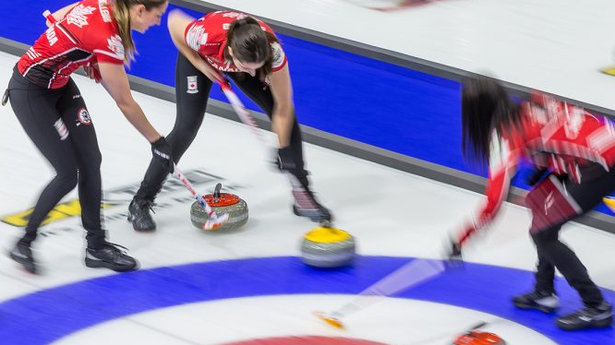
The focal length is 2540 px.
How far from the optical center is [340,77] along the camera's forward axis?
15921 mm

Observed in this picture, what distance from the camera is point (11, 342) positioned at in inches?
399

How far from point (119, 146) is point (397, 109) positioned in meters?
1.71

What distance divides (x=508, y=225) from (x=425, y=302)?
1875mm

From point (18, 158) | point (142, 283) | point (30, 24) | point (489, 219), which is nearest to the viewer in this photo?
point (489, 219)

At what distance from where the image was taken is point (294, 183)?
12.5 m

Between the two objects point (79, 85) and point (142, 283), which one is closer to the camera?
point (142, 283)

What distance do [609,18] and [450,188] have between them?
5344mm

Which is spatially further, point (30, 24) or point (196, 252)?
point (30, 24)

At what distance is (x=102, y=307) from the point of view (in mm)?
10797

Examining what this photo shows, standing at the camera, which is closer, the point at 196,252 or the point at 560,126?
the point at 560,126

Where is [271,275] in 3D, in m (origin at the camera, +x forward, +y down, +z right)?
(11.58, 0.47, -0.16)

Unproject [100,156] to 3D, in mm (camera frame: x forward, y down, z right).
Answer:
(11193, -71, -914)

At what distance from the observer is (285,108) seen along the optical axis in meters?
12.0

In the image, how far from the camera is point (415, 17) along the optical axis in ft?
60.4

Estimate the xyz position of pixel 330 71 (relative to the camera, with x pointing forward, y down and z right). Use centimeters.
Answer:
(1605, -64, 14)

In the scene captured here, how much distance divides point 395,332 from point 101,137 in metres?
4.77

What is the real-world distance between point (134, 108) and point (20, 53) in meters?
6.98

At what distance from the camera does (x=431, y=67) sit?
15508mm

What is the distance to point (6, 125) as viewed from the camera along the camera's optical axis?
15.1 metres

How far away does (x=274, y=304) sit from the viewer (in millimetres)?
10994

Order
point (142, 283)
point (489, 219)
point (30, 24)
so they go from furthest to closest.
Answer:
point (30, 24) → point (142, 283) → point (489, 219)

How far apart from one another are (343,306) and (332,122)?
4422 mm
